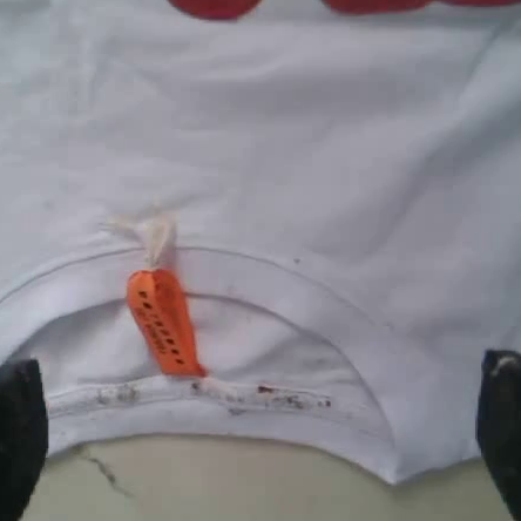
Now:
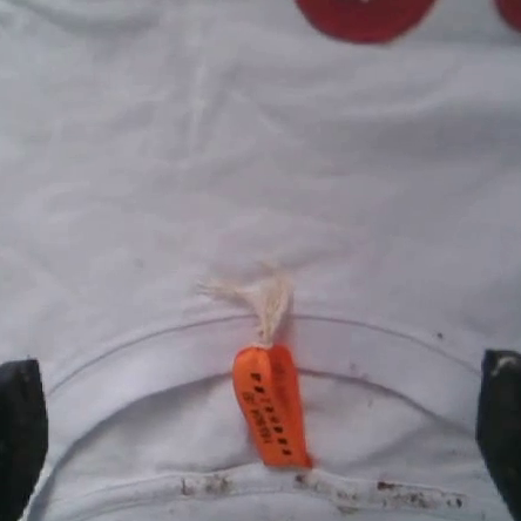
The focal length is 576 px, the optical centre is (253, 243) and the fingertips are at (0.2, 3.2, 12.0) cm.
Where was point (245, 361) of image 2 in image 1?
[134, 282]
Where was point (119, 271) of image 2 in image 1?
[31, 212]
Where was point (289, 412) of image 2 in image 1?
[179, 328]
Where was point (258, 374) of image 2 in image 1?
[144, 292]
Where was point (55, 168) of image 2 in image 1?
out of view
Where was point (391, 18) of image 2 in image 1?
[235, 0]
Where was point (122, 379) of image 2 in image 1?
[40, 304]
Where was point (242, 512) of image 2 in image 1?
[150, 418]
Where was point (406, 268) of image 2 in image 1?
[265, 205]
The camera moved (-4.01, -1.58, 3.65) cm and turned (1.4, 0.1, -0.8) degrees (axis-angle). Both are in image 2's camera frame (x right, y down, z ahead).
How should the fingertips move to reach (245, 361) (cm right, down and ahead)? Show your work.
In image 1: (134, 282)
Lens distortion: small
With the camera's turn undone = (134, 282) rotated by (-1.4, -0.1, 0.8) degrees = (132, 295)
Disparity in x = 132 - 245 = -113 px
Pixels from centre = 132 - 253 = -121 px
Depth = (focal length · move right - pixels from centre · move ahead) / disparity = (576 · (-4.01) - (-121) · 3.65) / (-113) = (-2309.76 - (-441.65)) / (-113) = -1868.11 / (-113) = 16.5 cm
Right of the camera = (x - centre x) · depth / focal length = (245 - 253) · 16.5 / 576 = -0.2 cm
Down from the camera = (y - centre y) · depth / focal length = (361 - 243) · 16.5 / 576 = 3.4 cm
From the fingertips = (right, down, depth) - fingertips = (-0.2, 3.4, 16.5) - (0.2, 3.2, 12.0) = (-0.4, 0.2, 4.5) cm
Between the fingers? no
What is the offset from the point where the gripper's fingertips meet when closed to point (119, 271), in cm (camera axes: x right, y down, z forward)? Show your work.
In image 1: (31, 212)
Lens distortion: small
With the camera's turn undone = (31, 212) rotated by (-1.4, -0.1, 0.8) degrees = (30, 223)
Disparity in x = 30 - 119 = -89 px
Pixels from centre = 30 - 253 = -223 px
Depth = (focal length · move right - pixels from centre · move ahead) / disparity = (576 · (-4.01) - (-223) · 3.65) / (-89) = (-2309.76 - (-813.95)) / (-89) = -1495.81 / (-89) = 16.8 cm
Right of the camera = (x - centre x) · depth / focal length = (119 - 253) · 16.8 / 576 = -3.9 cm
Down from the camera = (y - centre y) · depth / focal length = (271 - 243) · 16.8 / 576 = 0.8 cm
From the fingertips = (right, down, depth) - fingertips = (-3.9, 0.8, 16.8) - (0.2, 3.2, 12.0) = (-4.1, -2.4, 4.8) cm
Between the fingers? no
